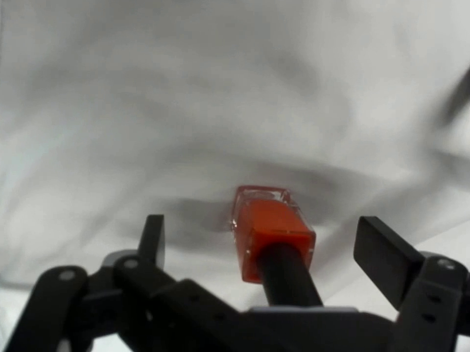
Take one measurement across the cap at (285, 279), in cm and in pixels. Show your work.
True size ≈ 1.8 cm
Opposite edges: (264, 289), (308, 270)
Apparent size = √((308 − 264)² + (289 − 270)²) = 48 px
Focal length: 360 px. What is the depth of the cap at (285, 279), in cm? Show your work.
Depth = focal length × true size / apparent size = 360 × 1.8 / 48 = 13.5 cm
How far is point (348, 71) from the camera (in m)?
0.155
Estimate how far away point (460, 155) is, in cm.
16.9
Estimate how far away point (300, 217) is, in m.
0.154
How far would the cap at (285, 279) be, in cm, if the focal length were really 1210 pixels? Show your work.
Depth = focal length × true size / apparent size = 1210 × 1.8 / 48 = 45.4 cm
